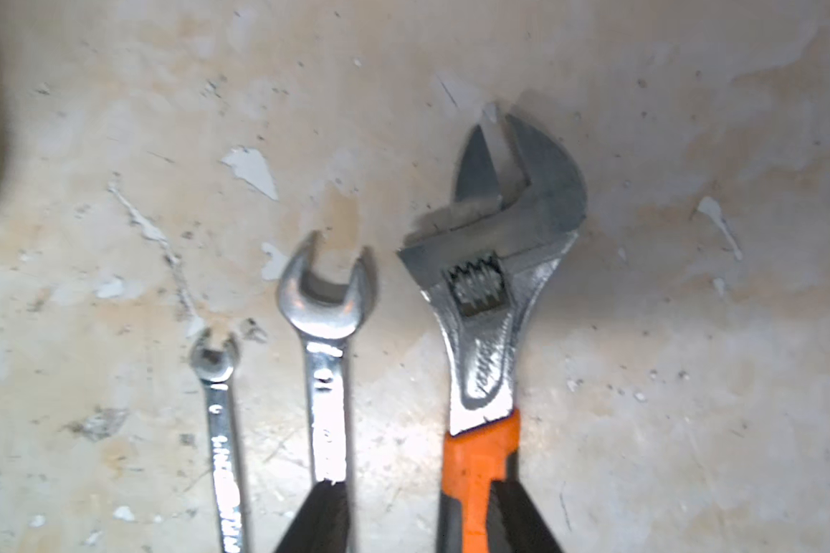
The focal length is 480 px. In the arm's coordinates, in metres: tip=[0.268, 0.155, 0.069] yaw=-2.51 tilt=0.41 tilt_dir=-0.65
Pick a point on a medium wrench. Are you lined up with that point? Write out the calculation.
Medium wrench: at (327, 378)
Spot straight below the gripper: (414, 390)
Gap right in the picture: about -0.028 m
Gap up in the picture: about 0.003 m
Picture right, in the arm's axes = (cos(yaw), sin(yaw)) = (cos(-2.51), sin(-2.51)) = (-0.807, -0.590)
Picture up, in the arm's axes = (-sin(yaw), cos(yaw)) = (0.590, -0.807)
Move = gap right * picture right + gap up * picture up = -0.028 * (-0.807, -0.590) + 0.003 * (0.590, -0.807) = (0.024, 0.014) m
New position = tip + move = (0.268, 0.155) + (0.024, 0.014) = (0.292, 0.169) m
Length of the move = sqrt(0.024^2 + 0.014^2) = 0.028 m
Lined up (within 0.02 m)? 0.028 >= 0.02, so no
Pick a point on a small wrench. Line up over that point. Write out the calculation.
Small wrench: at (225, 447)
Spot straight below the gripper: (414, 390)
Gap right in the picture: about -0.064 m
Gap up in the picture: about -0.021 m
Picture right, in the arm's axes = (cos(yaw), sin(yaw)) = (cos(-2.51), sin(-2.51)) = (-0.807, -0.590)
Picture up, in the arm's axes = (-sin(yaw), cos(yaw)) = (0.590, -0.807)
Move = gap right * picture right + gap up * picture up = -0.064 * (-0.807, -0.590) + (-0.021) * (0.590, -0.807) = (0.039, 0.055) m
New position = tip + move = (0.268, 0.155) + (0.039, 0.055) = (0.307, 0.210) m
Length of the move = sqrt(0.039^2 + 0.055^2) = 0.067 m
Lined up before moving (within 0.02 m)? 0.067 >= 0.02, so no
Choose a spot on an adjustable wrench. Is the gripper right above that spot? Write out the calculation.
Adjustable wrench: at (499, 289)
Spot straight below the gripper: (414, 390)
Gap right in the picture: about 0.026 m
Gap up in the picture: about 0.033 m
Picture right, in the arm's axes = (cos(yaw), sin(yaw)) = (cos(-2.51), sin(-2.51)) = (-0.807, -0.590)
Picture up, in the arm's axes = (-sin(yaw), cos(yaw)) = (0.590, -0.807)
Move = gap right * picture right + gap up * picture up = 0.026 * (-0.807, -0.590) + 0.033 * (0.590, -0.807) = (-0.002, -0.042) m
New position = tip + move = (0.268, 0.155) + (-0.002, -0.042) = (0.266, 0.113) m
Length of the move = sqrt((-0.002)^2 + (-0.042)^2) = 0.042 m
Lined up (within 0.02 m)? 0.042 >= 0.02, so no
